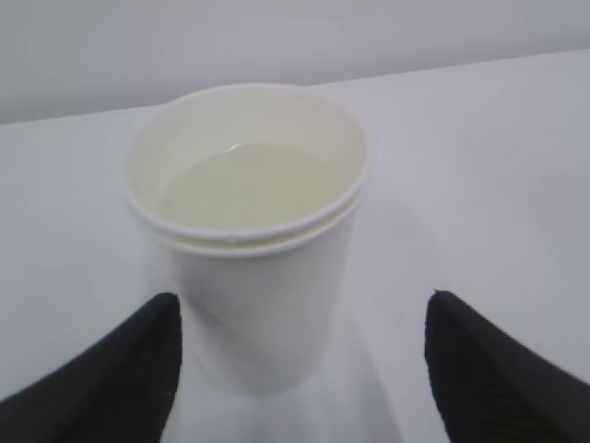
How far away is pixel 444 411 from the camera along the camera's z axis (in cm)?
10.7

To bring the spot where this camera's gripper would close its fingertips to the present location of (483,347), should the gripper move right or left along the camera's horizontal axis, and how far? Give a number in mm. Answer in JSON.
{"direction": "right", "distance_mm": 33}

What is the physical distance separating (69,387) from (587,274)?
0.195m

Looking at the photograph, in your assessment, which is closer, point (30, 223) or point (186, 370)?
point (186, 370)

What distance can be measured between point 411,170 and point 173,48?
196 mm

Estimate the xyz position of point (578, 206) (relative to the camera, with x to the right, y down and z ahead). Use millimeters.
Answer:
(139, 0, 225)

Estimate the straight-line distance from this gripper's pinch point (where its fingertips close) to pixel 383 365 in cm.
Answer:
5.2

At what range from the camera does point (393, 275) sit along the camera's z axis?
0.191m

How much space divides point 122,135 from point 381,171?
0.534ft

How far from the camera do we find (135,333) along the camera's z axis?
0.095 meters

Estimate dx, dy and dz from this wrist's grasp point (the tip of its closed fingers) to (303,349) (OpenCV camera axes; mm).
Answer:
(0, 10, 26)

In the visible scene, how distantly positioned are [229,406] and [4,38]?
289mm

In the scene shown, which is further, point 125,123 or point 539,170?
point 125,123

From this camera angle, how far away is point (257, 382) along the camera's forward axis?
0.151m

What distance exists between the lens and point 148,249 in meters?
0.206

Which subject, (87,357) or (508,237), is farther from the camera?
(508,237)

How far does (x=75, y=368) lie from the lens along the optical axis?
0.272 feet

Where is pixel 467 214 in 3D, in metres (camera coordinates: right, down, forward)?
(0.084, 0.004, 0.222)

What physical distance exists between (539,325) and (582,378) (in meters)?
0.023

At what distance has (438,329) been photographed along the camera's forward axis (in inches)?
4.28

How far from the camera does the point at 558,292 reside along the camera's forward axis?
0.600 ft

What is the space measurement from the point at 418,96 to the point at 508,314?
0.193 m

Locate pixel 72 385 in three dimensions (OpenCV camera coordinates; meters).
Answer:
(-0.038, 0.030, 0.077)

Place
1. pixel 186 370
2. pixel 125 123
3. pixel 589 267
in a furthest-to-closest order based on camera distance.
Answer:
1. pixel 125 123
2. pixel 589 267
3. pixel 186 370

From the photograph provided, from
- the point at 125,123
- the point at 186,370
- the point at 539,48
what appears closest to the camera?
the point at 186,370

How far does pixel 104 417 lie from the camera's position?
7.8 centimetres

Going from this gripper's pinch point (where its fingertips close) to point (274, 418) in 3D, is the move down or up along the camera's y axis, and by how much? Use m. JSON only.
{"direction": "down", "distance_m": 0.032}
